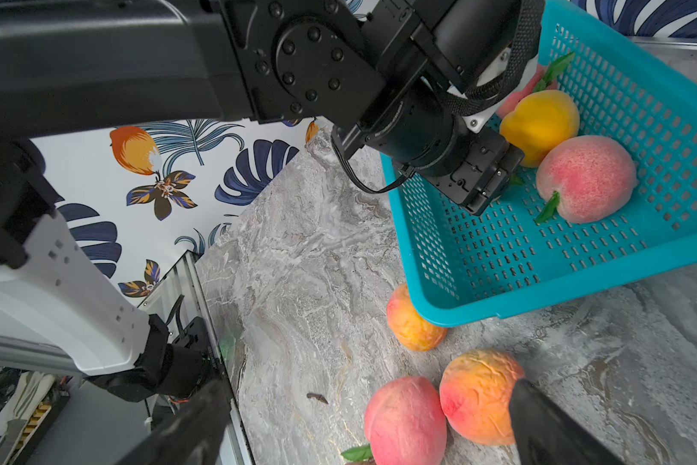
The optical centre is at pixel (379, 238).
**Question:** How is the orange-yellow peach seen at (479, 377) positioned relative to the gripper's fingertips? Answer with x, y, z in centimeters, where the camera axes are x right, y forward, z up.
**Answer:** (8.6, 13.5, -5.6)

